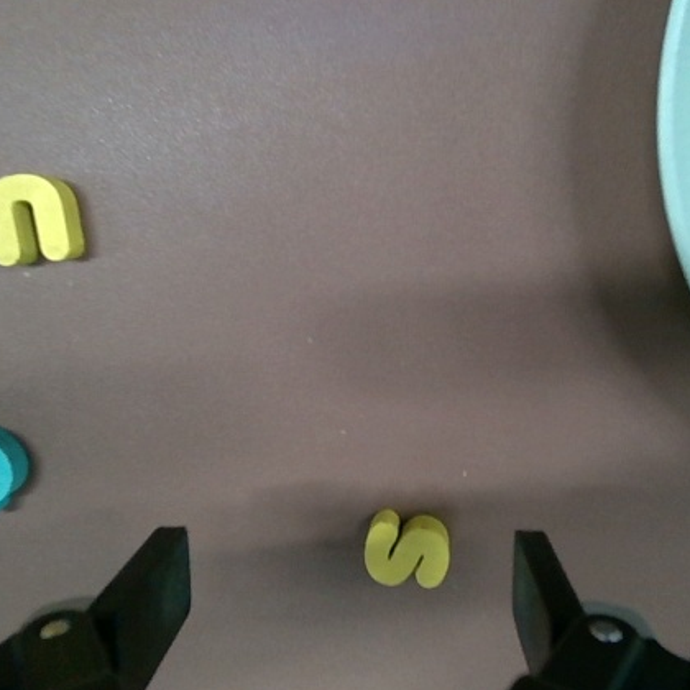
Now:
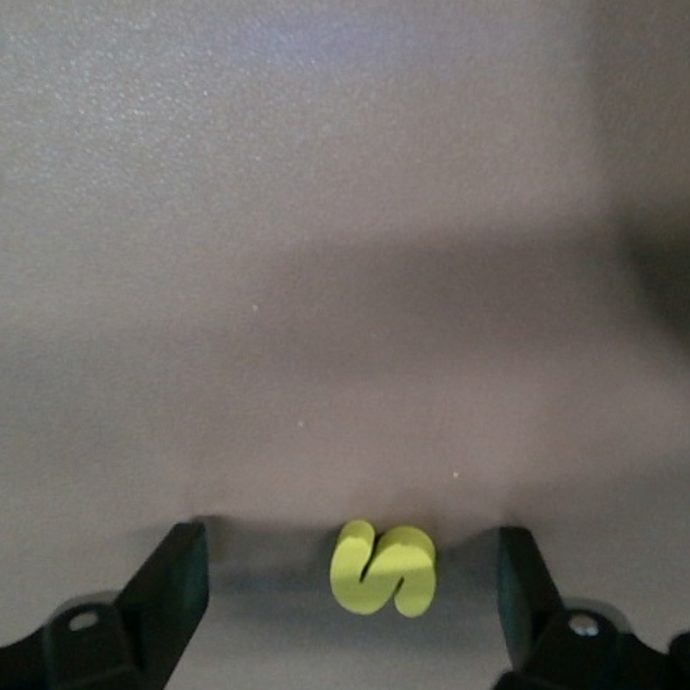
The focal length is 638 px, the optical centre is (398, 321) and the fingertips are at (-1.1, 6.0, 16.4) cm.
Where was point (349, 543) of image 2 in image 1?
[380, 527]
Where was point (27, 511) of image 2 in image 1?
[120, 501]
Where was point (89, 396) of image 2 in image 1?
[176, 408]
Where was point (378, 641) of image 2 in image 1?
[401, 609]
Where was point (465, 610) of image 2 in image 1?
[473, 583]
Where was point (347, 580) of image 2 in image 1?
[378, 557]
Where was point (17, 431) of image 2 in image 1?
[116, 435]
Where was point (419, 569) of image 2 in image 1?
[436, 549]
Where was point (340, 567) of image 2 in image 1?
[372, 547]
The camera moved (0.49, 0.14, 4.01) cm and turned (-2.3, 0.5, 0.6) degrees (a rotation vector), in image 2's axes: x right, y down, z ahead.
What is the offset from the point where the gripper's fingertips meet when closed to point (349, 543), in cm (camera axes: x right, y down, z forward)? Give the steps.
Same point in image 1: (380, 527)
Lens distortion: small
With the camera's turn undone = (380, 527) rotated by (2.3, -0.5, -0.6) degrees = (377, 499)
Shift in y = 499 - 543 = -44 px
Pixels from centre = 499 - 321 = 178 px
Depth = (focal length * move down - pixels from centre * move ahead) / shift = (638 * 0.14 - 178 * 4.01) / (-44) = (89.32 - 713.78) / (-44) = -624.46 / (-44) = 14.2 cm
Right of the camera = (x - centre x) * depth / focal length = (349 - 398) * 14.2 / 638 = -1.1 cm
Down from the camera = (y - centre y) * depth / focal length = (543 - 321) * 14.2 / 638 = 4.9 cm
From the fingertips = (right, down, depth) - fingertips = (-1.1, 4.9, 14.2) - (-1.1, 6.0, 16.4) = (0.0, -1.1, -2.2) cm
Between the fingers? maybe
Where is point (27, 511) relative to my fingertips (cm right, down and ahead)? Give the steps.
Same point in image 1: (120, 501)
Lens distortion: small
With the camera's turn undone = (120, 501) rotated by (2.3, -0.5, -0.6) degrees = (118, 477)
Shift in x = 118 - 27 = 91 px
Pixels from centre = 118 - 398 = -280 px
Depth = (focal length * move right - pixels from centre * move ahead) / shift = (638 * 0.49 - (-280) * 4.01) / 91 = (312.62 - (-1122.8)) / 91 = 1435.42 / 91 = 15.8 cm
Right of the camera ≈ -9.4 cm
Down from the camera ≈ 4.7 cm
From the fingertips = (right, down, depth) - fingertips = (-9.4, 4.7, 15.8) - (-1.1, 6.0, 16.4) = (-8.3, -1.3, -0.6) cm
Between the fingers? no
